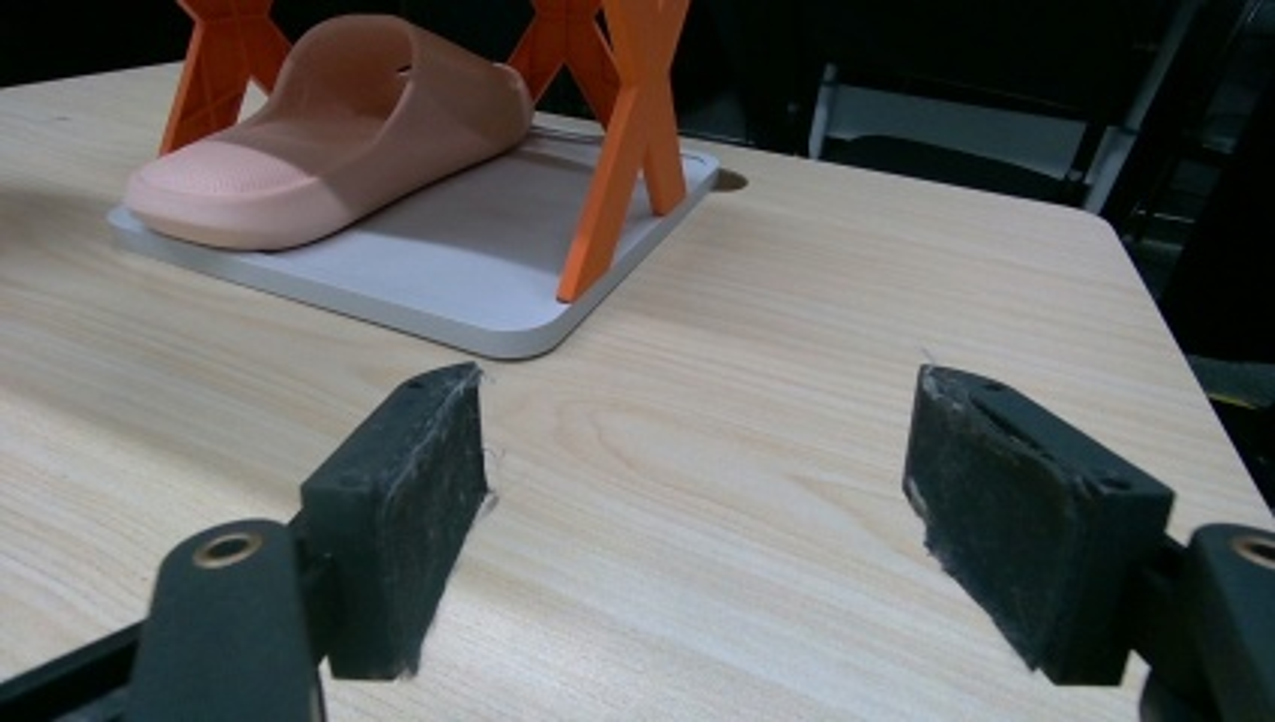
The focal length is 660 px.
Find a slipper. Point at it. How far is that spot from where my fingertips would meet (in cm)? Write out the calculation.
Where the fingertips would meet: pixel (688, 398), depth ≈ 11.2 cm
Slipper: pixel (344, 157), depth ≈ 31.3 cm
Ahead = object depth - fingertip depth = 31.3 - 11.2 = 20.1 cm
Right of the fingertips ≈ -14.9 cm
Down from the fingertips ≈ -10.4 cm
Total distance = √(ahead² + right² + down²) = √(20.1² + (-14.9)² + (-10.4)²) = 27.1 cm
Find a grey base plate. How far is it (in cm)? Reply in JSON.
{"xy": [440, 269], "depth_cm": 28.4}
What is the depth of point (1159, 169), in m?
1.750
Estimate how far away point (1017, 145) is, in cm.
163.6
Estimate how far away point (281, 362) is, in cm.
24.2
